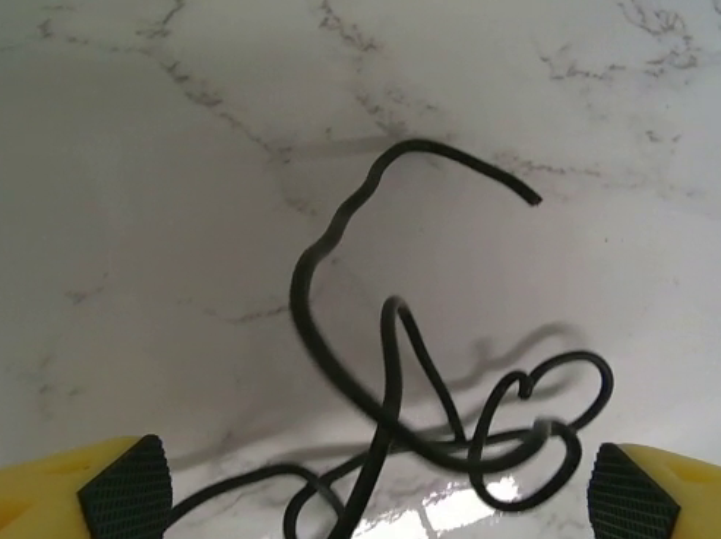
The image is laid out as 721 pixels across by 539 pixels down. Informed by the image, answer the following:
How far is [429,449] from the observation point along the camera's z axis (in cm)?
13.4

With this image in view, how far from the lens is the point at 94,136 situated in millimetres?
114

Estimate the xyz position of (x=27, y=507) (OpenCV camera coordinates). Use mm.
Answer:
(-42, 30, 71)

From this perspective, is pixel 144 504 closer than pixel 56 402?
Yes

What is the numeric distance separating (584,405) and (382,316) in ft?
0.199

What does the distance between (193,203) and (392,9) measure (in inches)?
2.44

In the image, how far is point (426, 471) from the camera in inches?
5.27

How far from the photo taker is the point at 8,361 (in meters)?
0.110

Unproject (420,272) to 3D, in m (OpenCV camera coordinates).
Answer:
(0.014, 0.001, 0.132)

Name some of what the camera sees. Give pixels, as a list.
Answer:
- loose black cable (407,383)

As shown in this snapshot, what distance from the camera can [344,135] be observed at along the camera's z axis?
127 millimetres

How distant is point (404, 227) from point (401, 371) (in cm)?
3.3

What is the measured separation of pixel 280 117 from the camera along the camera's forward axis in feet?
0.404

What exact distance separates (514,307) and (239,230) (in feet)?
0.223

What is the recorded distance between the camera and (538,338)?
141 mm

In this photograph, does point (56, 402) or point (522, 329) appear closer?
point (56, 402)

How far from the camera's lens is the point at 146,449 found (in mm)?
89
